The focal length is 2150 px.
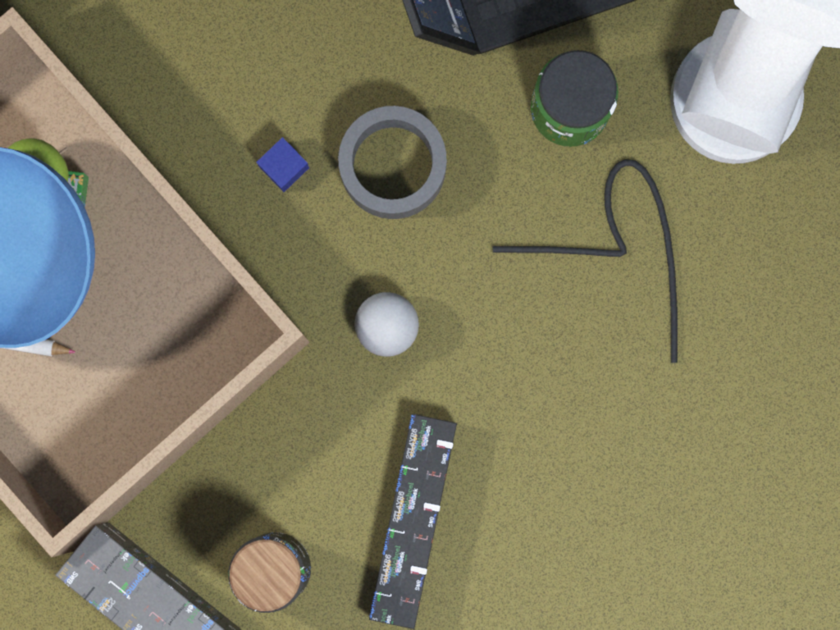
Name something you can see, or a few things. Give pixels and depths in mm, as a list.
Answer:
- ball (386, 324): 1995 mm

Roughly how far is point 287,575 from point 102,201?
0.42 m

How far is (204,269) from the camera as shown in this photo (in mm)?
2056

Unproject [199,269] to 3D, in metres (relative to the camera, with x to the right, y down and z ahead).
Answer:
(-0.211, -0.044, 2.056)

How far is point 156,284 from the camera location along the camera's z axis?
6.743 feet

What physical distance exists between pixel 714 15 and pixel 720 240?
0.22m

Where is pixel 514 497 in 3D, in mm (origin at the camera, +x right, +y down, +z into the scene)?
(90, 174, 2044)

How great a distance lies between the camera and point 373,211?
2.03 m

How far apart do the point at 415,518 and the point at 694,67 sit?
1.644ft

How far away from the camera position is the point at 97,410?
2047 mm

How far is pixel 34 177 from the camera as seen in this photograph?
1950 mm

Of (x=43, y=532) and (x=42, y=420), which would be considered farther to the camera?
(x=42, y=420)

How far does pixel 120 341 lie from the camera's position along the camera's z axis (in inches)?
80.76

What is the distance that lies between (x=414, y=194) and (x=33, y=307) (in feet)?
1.21

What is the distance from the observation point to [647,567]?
2039 millimetres

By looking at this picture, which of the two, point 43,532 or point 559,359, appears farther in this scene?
point 559,359

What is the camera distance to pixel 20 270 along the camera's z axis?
6.509ft
